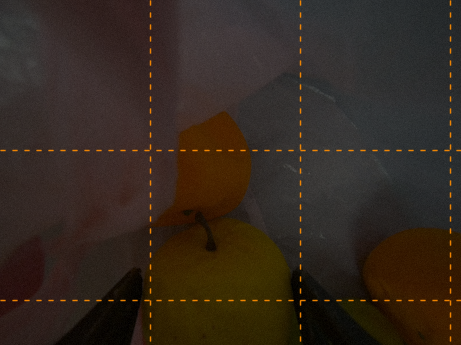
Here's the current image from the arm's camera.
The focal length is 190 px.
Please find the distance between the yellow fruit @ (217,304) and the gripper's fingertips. It's 0.023 m.
